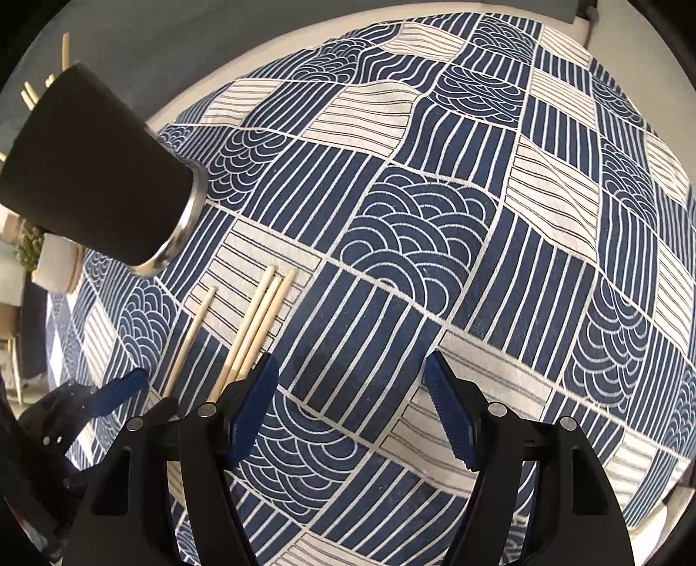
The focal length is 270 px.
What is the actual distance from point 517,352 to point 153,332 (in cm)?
23.7

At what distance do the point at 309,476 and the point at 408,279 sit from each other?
11.9cm

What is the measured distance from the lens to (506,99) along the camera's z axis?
0.144 meters

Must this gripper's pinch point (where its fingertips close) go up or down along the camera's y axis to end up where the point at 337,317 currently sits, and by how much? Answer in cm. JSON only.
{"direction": "up", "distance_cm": 2.3}

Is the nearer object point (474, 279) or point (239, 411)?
point (239, 411)

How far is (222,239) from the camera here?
0.539 ft

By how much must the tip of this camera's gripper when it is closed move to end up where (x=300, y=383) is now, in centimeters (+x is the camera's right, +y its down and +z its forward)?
(-2.6, 1.2, 0.3)

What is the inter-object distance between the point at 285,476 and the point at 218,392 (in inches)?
2.50

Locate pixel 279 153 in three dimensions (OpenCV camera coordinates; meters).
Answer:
(-0.050, -0.100, 0.172)

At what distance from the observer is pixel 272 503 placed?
117mm

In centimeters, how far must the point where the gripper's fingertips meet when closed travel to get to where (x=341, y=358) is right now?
0.5

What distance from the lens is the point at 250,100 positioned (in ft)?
0.666

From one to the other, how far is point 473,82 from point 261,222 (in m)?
0.205

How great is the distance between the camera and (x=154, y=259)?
0.550 ft

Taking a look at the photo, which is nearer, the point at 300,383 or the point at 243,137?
the point at 300,383

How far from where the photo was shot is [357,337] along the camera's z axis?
0.131 metres

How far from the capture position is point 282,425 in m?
0.128

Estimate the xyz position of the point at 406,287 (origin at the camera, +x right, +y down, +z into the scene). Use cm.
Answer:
(2.9, -0.2, 13.2)

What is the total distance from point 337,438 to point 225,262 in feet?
0.409

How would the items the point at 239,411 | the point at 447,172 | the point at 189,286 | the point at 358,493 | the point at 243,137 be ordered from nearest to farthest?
the point at 239,411
the point at 358,493
the point at 447,172
the point at 189,286
the point at 243,137

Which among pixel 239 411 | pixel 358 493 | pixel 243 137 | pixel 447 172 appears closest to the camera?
pixel 239 411

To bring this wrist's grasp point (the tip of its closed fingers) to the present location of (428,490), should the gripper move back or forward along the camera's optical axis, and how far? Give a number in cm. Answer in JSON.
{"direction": "back", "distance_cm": 2.5}

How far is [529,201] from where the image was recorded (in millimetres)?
125

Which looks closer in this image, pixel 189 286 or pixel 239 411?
pixel 239 411

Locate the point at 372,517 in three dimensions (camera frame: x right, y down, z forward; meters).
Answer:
(0.013, 0.123, 0.105)

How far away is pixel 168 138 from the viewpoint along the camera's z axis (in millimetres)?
227

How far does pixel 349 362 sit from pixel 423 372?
0.037m
